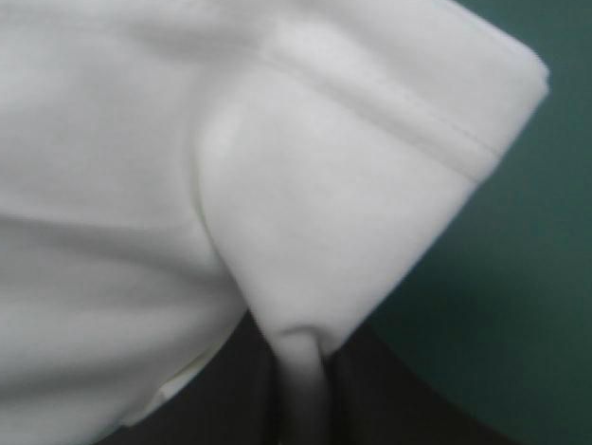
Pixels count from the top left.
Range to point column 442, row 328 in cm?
15.4 cm
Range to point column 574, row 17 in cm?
14.0 cm
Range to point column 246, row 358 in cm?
8.6 cm
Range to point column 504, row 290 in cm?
15.0 cm
